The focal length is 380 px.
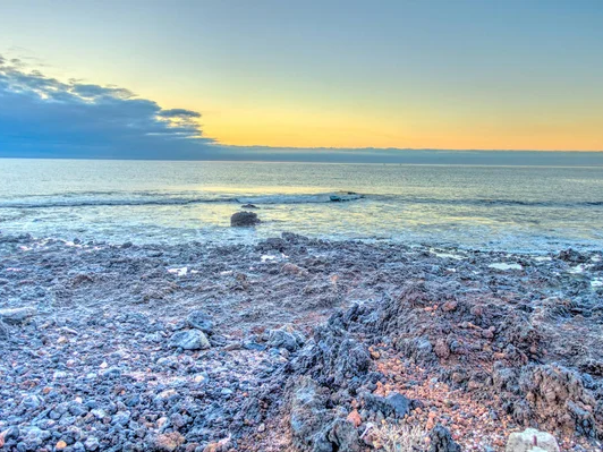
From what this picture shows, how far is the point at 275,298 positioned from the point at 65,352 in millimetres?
3670

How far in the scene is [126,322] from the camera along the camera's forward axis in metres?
6.11

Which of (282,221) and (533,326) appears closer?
(533,326)

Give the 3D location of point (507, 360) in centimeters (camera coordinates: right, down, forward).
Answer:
(216, 141, 386)

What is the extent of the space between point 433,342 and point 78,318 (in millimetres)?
5461

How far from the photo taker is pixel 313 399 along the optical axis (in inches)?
136

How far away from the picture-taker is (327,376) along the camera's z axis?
3853 millimetres

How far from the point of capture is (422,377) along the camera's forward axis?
3787 millimetres

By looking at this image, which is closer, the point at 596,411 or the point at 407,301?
the point at 596,411

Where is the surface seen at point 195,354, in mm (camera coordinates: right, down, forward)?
(-1382, 1678, 4988)

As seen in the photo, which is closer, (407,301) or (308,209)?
(407,301)

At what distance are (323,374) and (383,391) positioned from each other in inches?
26.3

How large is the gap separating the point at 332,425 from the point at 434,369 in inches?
58.2

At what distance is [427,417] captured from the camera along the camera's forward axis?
316 centimetres

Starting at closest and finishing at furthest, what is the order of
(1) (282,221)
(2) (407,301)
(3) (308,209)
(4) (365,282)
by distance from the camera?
(2) (407,301) < (4) (365,282) < (1) (282,221) < (3) (308,209)

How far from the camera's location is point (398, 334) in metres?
4.61

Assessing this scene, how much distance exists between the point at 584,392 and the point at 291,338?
333cm

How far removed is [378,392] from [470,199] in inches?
1279

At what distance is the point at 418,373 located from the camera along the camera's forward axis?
152 inches

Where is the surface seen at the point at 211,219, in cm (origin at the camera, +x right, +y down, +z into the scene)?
(-478, -36, 2025)

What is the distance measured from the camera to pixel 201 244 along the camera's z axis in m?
13.3

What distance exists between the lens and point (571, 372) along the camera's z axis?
3330 mm

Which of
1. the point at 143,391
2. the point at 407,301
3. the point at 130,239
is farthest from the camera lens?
the point at 130,239
